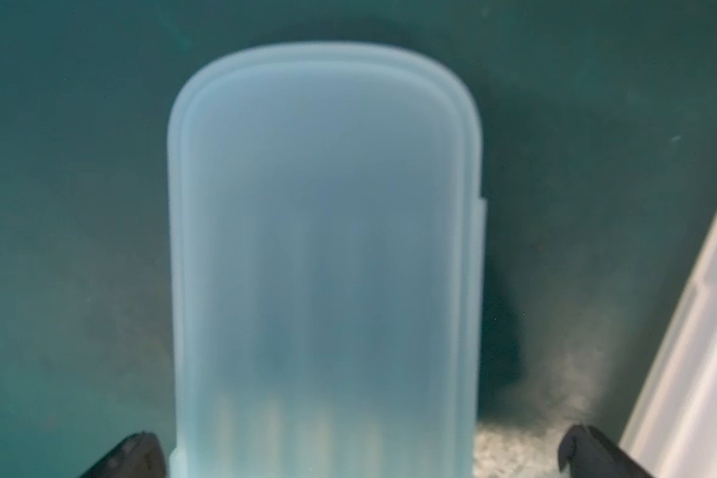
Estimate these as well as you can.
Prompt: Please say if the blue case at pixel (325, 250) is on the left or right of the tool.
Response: left

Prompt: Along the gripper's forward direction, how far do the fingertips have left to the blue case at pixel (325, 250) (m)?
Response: 0.028

